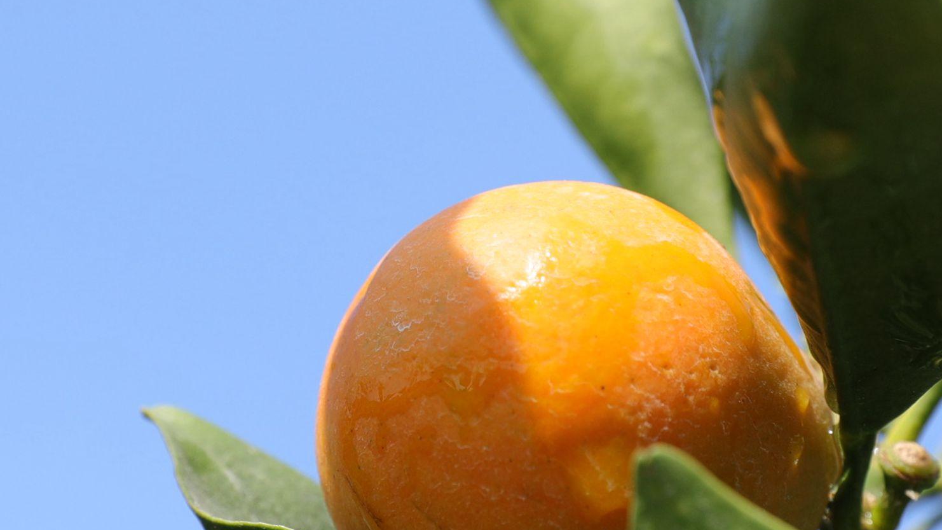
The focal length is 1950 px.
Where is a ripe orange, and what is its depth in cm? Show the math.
Position in the image: (555, 398)
Endpoints: (321, 453), (798, 352)
Apparent size = √((798 − 321)² + (453 − 352)²) = 488 px
Real size ≈ 3.5 cm
Depth = focal length × real size / apparent size = 1950 × 3.5 / 488 = 14.0 cm
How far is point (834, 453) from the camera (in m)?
0.155
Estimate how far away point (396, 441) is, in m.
0.140
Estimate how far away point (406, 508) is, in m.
0.140
